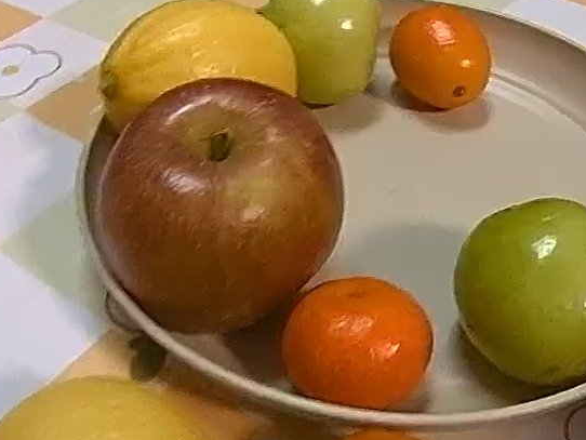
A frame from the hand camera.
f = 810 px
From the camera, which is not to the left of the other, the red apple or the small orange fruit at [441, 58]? the small orange fruit
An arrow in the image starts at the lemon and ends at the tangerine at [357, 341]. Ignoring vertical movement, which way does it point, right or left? right
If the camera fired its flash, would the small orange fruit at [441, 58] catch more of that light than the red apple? no
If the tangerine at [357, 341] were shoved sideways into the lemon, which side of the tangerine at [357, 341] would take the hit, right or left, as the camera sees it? left
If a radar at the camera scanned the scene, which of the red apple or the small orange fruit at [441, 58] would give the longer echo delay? the small orange fruit
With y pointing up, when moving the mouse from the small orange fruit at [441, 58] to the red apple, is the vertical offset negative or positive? negative
